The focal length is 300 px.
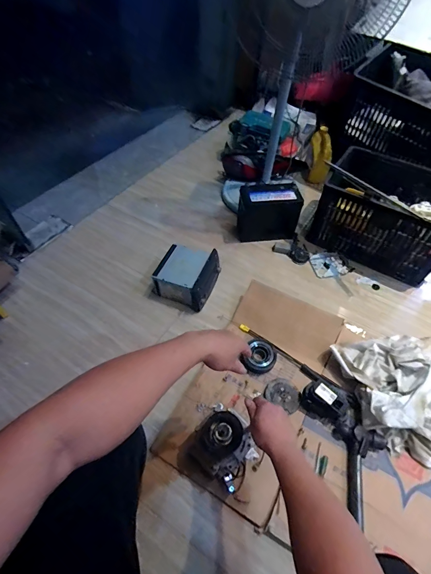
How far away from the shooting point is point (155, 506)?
74.2 cm

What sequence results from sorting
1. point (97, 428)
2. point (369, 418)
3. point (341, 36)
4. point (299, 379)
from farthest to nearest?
1. point (341, 36)
2. point (299, 379)
3. point (369, 418)
4. point (97, 428)

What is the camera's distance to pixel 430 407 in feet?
2.699

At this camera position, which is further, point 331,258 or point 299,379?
point 331,258

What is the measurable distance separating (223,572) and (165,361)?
588 millimetres

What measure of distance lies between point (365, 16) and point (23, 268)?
2138 millimetres

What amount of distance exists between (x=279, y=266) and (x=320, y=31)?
140.8 centimetres

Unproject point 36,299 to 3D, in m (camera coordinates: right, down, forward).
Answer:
(-0.616, 0.043, 1.050)

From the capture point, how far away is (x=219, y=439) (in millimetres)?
670

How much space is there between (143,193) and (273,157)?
63.1 cm

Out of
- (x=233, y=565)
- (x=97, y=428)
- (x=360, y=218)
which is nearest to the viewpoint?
(x=97, y=428)

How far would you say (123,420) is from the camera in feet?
1.191

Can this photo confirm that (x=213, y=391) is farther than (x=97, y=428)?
Yes

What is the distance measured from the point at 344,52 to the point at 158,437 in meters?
2.171

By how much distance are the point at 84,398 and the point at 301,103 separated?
2.141 m

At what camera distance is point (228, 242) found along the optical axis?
1323 millimetres

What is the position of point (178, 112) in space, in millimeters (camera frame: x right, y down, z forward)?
(-268, -1277, 2222)

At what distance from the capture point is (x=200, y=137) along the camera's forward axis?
2122mm

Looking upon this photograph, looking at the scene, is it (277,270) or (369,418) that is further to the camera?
(277,270)

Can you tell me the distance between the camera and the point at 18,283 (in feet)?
3.393

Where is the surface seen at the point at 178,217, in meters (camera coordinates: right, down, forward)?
(-0.177, -0.334, 1.468)

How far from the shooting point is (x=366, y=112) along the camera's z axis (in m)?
1.370

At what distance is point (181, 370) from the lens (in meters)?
0.438
